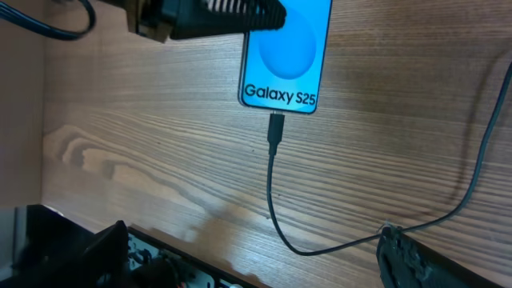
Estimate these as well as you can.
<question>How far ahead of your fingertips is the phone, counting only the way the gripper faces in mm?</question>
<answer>Around 136 millimeters forward.</answer>
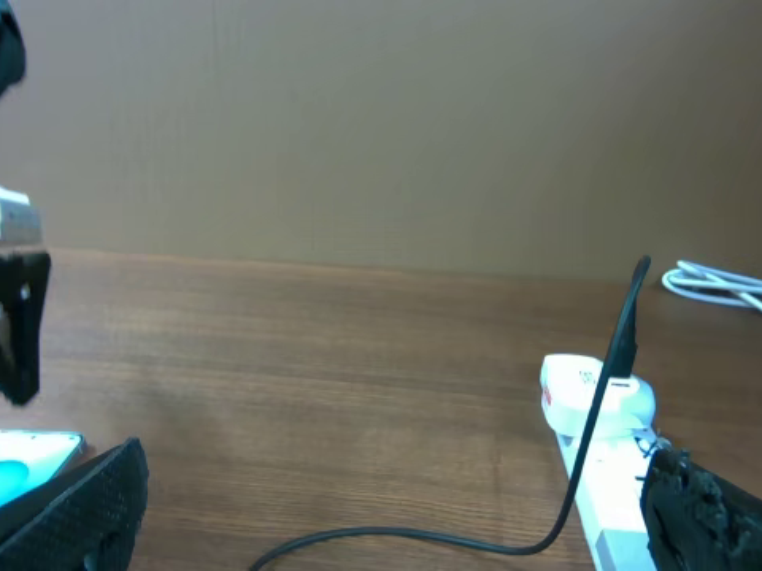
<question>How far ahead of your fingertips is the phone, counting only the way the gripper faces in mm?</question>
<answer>Around 173 millimeters forward.</answer>
